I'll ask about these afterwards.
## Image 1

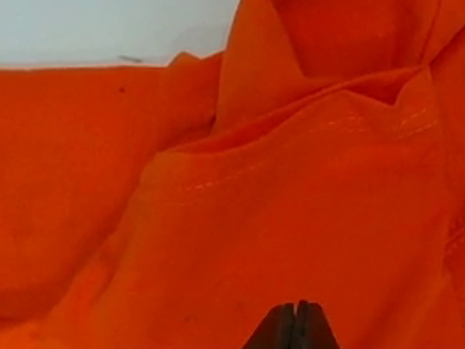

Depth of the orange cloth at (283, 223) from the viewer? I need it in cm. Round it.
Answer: 27
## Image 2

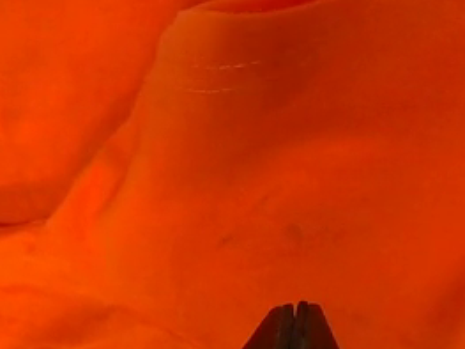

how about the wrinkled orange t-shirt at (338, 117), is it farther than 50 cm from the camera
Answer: no
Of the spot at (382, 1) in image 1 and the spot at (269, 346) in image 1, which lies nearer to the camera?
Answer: spot at (269, 346) in image 1
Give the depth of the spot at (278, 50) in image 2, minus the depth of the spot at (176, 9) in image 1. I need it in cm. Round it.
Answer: -11
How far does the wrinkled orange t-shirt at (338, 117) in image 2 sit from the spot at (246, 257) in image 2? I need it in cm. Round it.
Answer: 5
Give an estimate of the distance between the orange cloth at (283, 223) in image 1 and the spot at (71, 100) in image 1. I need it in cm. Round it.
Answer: 10
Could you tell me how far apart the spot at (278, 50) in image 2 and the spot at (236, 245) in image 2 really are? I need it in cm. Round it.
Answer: 6
